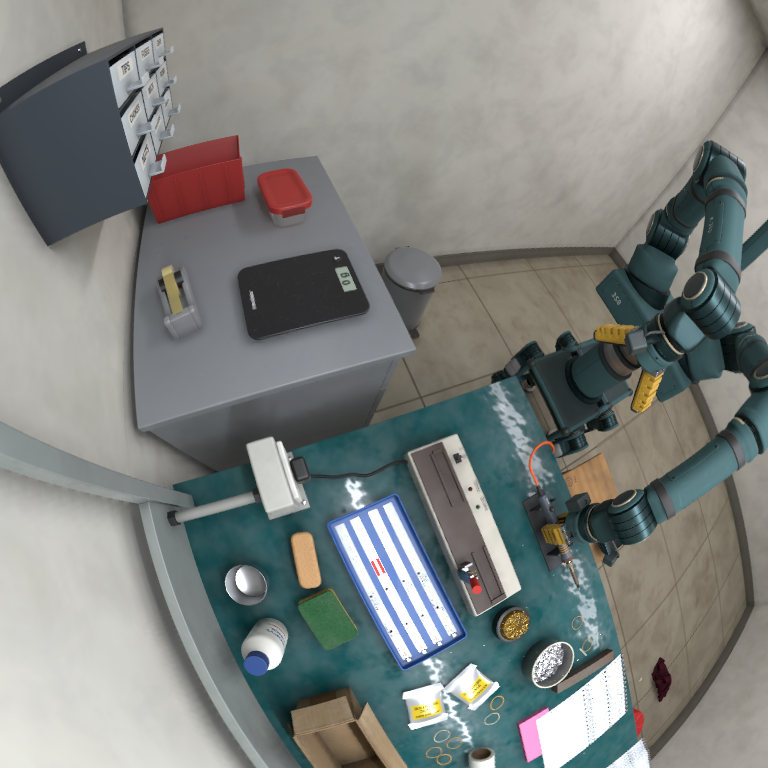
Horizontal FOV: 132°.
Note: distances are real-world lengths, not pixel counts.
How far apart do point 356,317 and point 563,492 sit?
0.569 metres

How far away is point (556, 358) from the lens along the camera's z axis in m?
1.103

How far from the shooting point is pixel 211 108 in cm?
63.7

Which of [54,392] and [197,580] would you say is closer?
[54,392]

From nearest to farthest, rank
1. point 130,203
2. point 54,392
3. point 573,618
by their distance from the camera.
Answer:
point 54,392
point 130,203
point 573,618

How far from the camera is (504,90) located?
2.814ft

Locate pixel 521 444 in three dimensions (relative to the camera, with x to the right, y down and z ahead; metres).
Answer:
(0.291, 0.128, 0.655)

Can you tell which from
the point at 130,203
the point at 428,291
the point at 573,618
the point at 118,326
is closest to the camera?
the point at 130,203

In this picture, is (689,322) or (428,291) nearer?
(689,322)

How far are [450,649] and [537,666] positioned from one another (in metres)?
0.203

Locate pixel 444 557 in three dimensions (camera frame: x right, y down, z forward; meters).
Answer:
(0.109, 0.313, 0.536)

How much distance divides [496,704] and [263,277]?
96.1 cm

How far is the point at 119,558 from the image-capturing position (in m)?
0.273

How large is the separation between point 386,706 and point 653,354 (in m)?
0.714

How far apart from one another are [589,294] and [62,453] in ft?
8.969

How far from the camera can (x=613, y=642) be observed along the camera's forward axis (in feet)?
1.596

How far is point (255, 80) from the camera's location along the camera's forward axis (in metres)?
0.615

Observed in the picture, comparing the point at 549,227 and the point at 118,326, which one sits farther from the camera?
the point at 549,227

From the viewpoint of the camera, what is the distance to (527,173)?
132.9cm

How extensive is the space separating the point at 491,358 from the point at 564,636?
1.360 meters

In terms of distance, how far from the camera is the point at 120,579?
25.4 cm

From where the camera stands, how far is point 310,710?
12.54 inches

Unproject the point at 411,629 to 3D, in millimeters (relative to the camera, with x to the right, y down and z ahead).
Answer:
(48, 427, 467)
